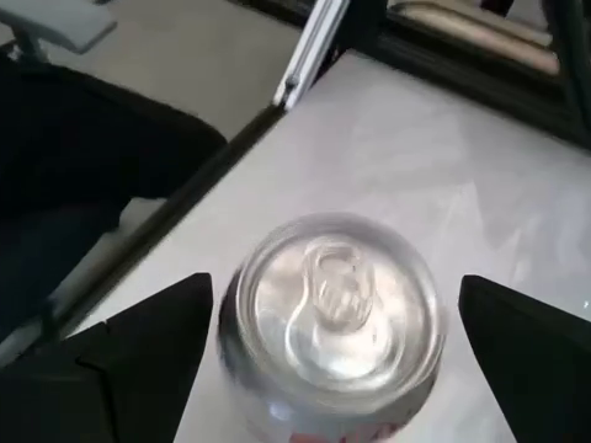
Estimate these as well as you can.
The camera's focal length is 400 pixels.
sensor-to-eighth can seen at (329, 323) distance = 9.7cm
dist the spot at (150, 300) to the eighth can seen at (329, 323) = 4.2cm
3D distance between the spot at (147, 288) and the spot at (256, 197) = 9.3cm
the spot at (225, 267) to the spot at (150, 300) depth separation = 15.8cm
